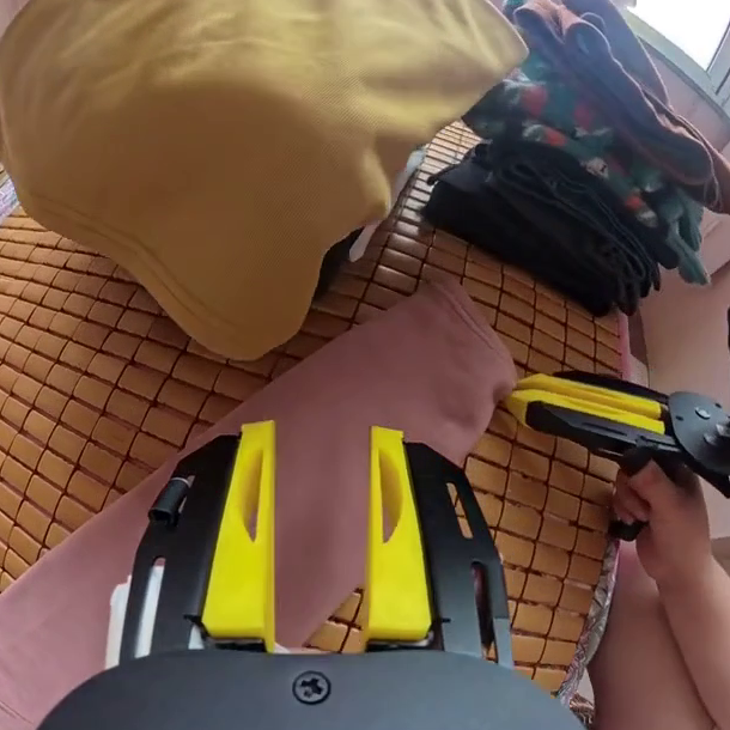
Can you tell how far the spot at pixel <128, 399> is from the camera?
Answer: It's 26.2cm away.
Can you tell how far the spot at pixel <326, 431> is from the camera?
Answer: It's 27.3cm away.
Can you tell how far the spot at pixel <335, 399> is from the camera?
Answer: It's 28.6cm away.
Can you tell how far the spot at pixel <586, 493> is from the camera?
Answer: It's 28.5cm away.
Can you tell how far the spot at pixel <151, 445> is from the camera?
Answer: It's 24.7cm away.
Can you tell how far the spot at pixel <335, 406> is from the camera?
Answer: It's 28.3cm away.
